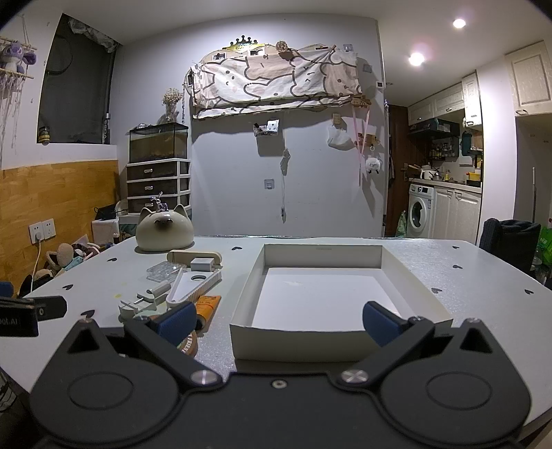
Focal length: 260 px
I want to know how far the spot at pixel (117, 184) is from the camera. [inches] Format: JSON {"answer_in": 56.7}
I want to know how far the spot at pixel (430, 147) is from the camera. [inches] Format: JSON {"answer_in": 122.5}
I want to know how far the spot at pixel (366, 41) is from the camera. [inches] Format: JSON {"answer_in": 45.1}
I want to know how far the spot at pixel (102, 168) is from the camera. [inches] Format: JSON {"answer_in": 49.8}
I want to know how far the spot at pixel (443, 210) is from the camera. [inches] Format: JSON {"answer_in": 91.8}
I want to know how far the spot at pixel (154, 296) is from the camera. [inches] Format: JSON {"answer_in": 15.3}
